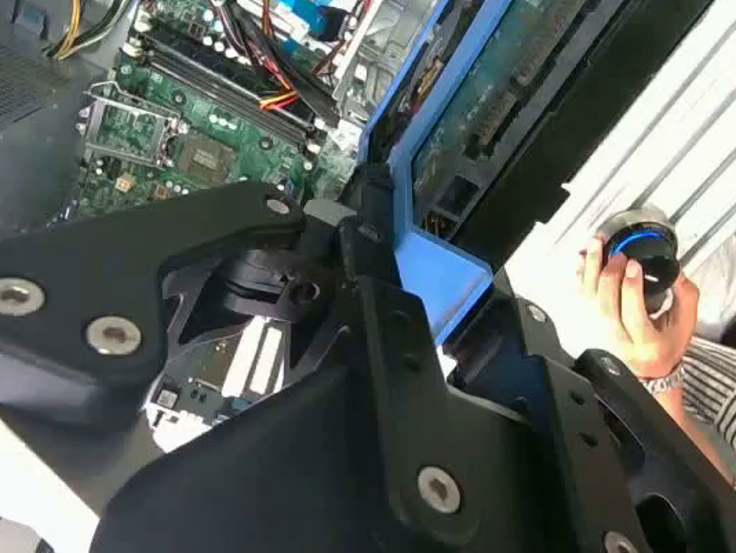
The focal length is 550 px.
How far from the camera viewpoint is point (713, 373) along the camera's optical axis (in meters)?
0.759

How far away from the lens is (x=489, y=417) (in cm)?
8.8

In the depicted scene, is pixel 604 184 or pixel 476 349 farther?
pixel 604 184

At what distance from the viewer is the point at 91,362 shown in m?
0.063

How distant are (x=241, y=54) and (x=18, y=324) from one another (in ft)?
1.137

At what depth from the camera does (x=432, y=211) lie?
0.435ft

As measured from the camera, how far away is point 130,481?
0.059m

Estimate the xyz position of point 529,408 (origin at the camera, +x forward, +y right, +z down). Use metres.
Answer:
(0.094, 0.028, 0.023)

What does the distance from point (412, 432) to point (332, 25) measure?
0.685 feet

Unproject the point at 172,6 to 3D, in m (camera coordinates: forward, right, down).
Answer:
(0.390, -0.141, -0.196)

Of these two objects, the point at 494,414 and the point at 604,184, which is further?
the point at 604,184

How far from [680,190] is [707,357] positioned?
1.377ft

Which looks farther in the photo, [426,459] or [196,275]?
[196,275]

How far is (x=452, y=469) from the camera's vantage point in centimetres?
6.7

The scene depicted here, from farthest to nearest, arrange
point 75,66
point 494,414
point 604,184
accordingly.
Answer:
point 604,184
point 75,66
point 494,414

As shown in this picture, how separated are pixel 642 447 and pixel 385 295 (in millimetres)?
56

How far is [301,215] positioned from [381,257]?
0.061 ft

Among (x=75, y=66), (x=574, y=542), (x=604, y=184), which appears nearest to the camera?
(x=574, y=542)

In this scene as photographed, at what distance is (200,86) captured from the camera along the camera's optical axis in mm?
408

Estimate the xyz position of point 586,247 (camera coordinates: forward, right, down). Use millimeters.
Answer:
(501, 203, -27)

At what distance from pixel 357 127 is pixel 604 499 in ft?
1.035

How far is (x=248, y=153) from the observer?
451 millimetres

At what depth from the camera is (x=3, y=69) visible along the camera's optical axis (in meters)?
0.363
